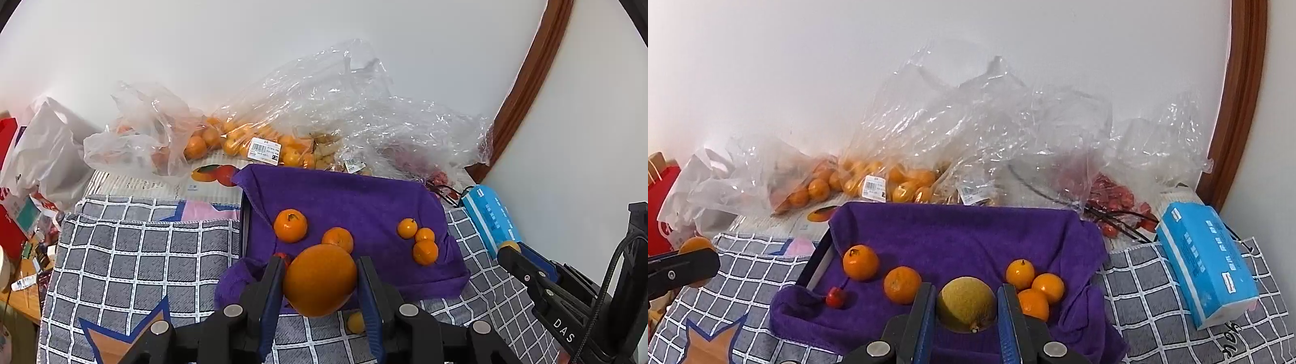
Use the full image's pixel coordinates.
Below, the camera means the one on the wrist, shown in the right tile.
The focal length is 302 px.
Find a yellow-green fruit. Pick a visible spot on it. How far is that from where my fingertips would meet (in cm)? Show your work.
Where the fingertips would meet: pixel (969, 299), depth ~ 12.9 cm
Yellow-green fruit: pixel (967, 305), depth ~ 11.2 cm
Ahead = object depth - fingertip depth = 11.2 - 12.9 = -1.7 cm
Right of the fingertips ~ -0.1 cm
Down from the fingertips ~ -0.2 cm
Total distance = sqrt(ahead**2 + right**2 + down**2) = sqrt((-1.7)**2 + (-0.1)**2 + (-0.2)**2) = 1.7 cm
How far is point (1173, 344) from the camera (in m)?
0.24
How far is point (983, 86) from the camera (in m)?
0.41
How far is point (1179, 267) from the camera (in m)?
0.29
